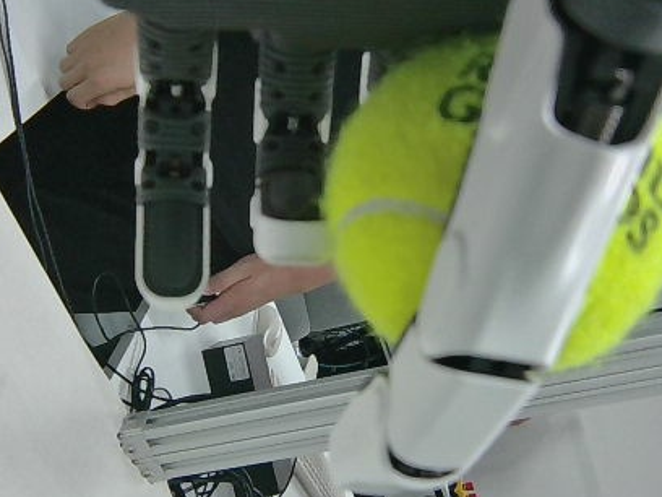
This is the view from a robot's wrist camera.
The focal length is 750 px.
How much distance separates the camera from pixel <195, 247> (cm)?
19.3 cm
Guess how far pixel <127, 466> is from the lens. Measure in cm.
71.4 cm
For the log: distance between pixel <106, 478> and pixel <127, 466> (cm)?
3.7 cm
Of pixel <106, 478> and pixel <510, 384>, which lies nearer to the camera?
Pixel <510, 384>
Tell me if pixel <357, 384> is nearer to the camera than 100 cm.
Yep
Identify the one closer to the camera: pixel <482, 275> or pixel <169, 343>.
Pixel <482, 275>
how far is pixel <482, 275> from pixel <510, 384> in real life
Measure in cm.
1.7 cm
